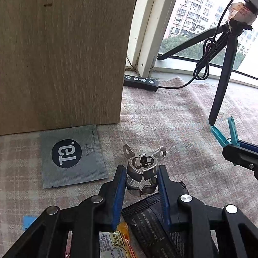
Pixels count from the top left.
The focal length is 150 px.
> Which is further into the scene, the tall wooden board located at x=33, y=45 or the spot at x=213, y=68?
The spot at x=213, y=68
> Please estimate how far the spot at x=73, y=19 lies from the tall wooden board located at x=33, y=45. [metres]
0.053 m
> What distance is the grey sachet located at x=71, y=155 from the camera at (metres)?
0.181 m
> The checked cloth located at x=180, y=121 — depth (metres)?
0.247 m
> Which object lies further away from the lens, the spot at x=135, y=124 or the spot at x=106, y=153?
The spot at x=135, y=124
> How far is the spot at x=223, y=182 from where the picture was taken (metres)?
0.187 m
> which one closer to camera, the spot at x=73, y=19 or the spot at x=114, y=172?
The spot at x=73, y=19
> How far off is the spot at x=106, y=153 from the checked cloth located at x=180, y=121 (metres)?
0.138 m
